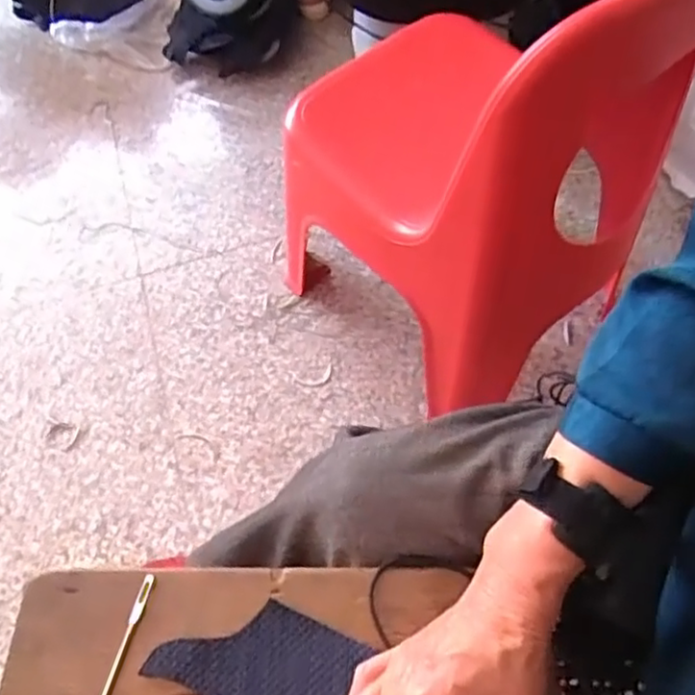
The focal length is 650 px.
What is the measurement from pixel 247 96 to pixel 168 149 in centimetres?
20.1

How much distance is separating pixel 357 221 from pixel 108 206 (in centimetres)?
61.8

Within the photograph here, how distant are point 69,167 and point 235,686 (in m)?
1.070

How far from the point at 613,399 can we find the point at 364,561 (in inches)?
7.71

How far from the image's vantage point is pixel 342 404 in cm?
93.6

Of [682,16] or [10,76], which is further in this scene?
[10,76]

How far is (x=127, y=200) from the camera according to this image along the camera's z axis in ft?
3.764

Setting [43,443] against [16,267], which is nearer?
[43,443]

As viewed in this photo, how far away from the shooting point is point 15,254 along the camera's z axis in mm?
1107

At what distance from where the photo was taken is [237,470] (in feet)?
2.924

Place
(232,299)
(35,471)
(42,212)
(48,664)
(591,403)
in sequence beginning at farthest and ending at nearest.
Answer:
(42,212), (232,299), (35,471), (48,664), (591,403)

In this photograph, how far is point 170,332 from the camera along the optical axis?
100.7 centimetres

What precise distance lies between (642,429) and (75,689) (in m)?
0.360

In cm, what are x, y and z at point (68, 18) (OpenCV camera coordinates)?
(-59.8, -70.6, 137.1)

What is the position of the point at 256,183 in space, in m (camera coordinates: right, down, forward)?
(-0.164, -0.297, 1.157)

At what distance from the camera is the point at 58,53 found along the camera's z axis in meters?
1.412

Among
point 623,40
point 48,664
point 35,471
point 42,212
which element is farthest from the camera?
point 42,212

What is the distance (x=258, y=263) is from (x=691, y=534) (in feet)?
2.609

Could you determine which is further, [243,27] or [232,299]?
[243,27]

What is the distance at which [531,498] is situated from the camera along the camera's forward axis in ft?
1.176

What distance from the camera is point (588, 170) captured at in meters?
1.076

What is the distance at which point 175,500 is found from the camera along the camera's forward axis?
0.878 m

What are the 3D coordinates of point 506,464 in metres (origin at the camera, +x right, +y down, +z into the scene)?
(0.104, 0.076, 0.426)
